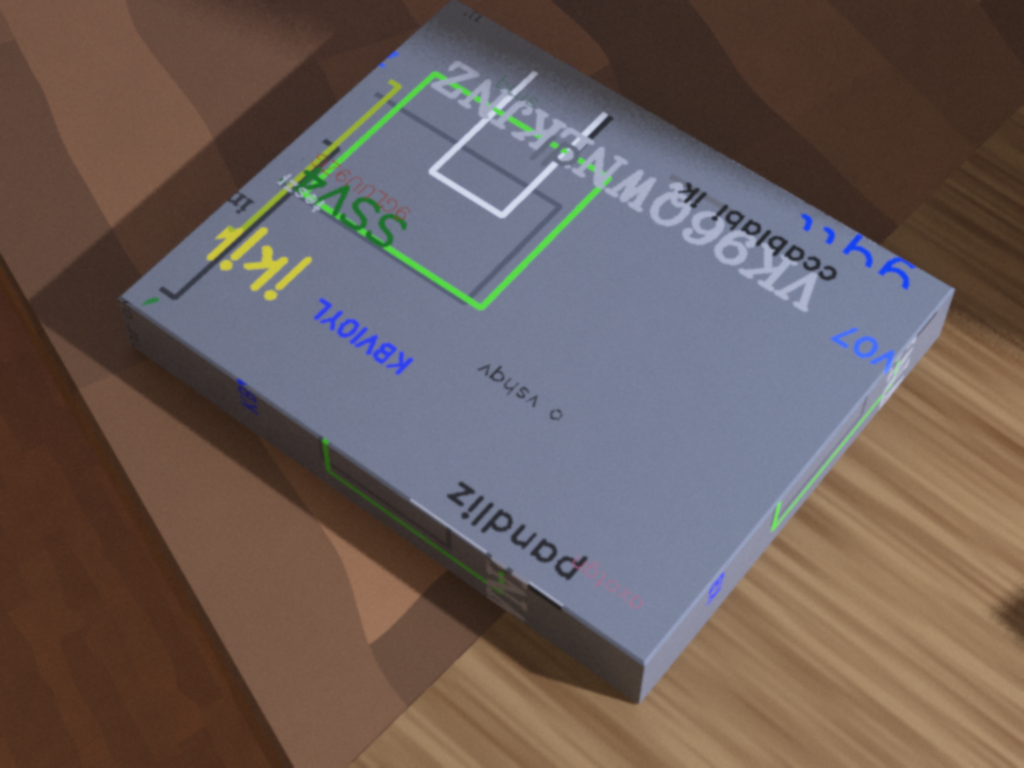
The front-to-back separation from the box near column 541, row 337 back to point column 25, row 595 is 34.5 inches.
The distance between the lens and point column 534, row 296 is 21.7 inches.
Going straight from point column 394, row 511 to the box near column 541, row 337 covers 2.5 inches.
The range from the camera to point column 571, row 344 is 21.3 inches.
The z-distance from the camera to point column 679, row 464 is 20.5 inches.
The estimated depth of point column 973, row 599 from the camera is 20.7 inches.
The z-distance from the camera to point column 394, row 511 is 20.7 inches.
